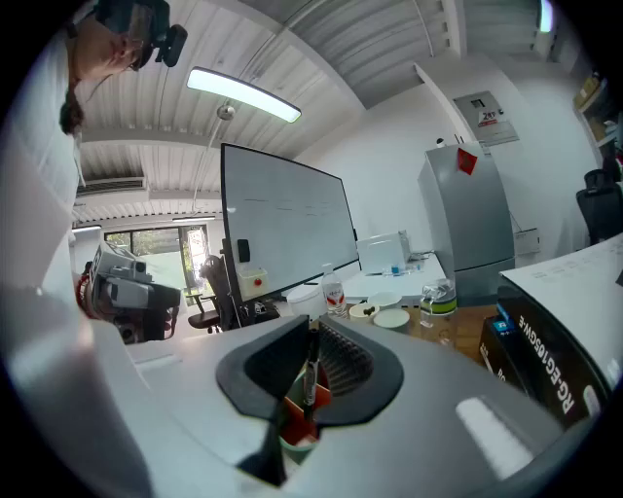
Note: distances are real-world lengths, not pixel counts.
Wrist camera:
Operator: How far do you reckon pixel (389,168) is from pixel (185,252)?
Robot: 5.93 m
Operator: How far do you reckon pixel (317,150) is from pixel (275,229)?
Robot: 2.09 m
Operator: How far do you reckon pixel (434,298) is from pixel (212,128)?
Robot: 2.97 m
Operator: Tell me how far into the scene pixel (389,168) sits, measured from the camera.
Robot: 1.51 m
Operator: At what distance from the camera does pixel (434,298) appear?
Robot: 0.19 m
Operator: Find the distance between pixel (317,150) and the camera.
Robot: 2.25 m
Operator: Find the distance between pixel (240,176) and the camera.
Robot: 0.75 m
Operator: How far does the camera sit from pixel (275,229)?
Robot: 0.86 m
